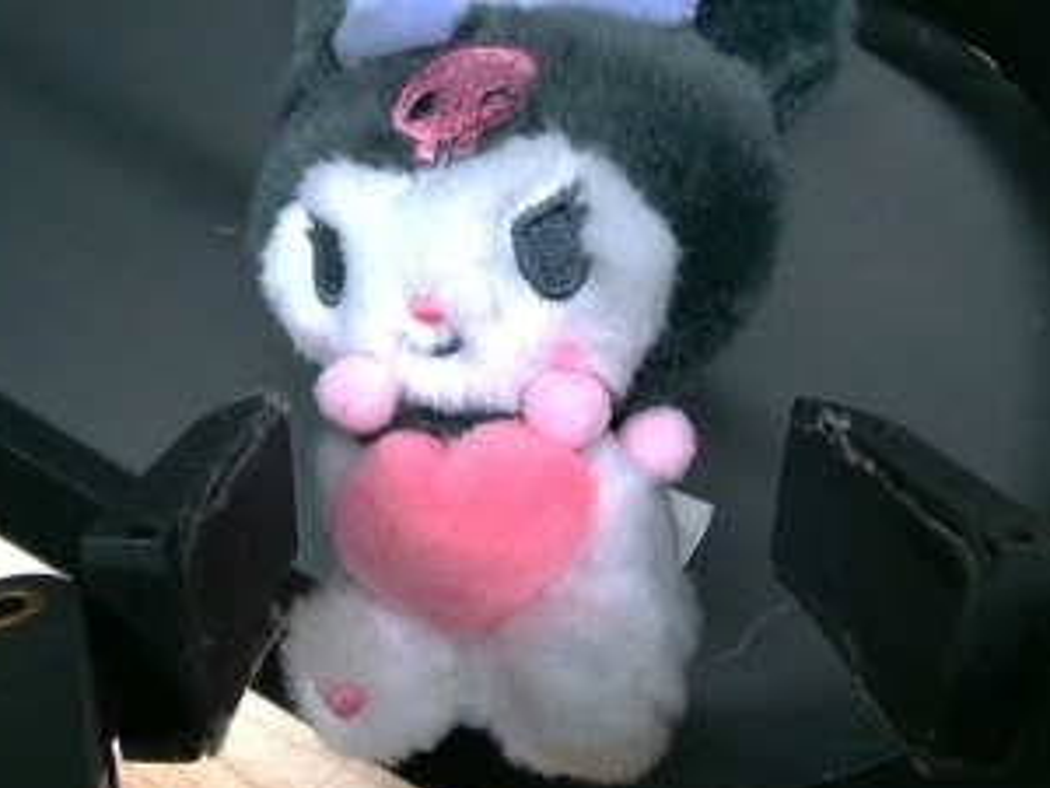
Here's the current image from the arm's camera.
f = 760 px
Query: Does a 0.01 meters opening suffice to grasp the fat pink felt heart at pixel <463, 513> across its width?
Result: no
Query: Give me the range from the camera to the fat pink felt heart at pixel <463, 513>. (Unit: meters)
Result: 0.087 meters
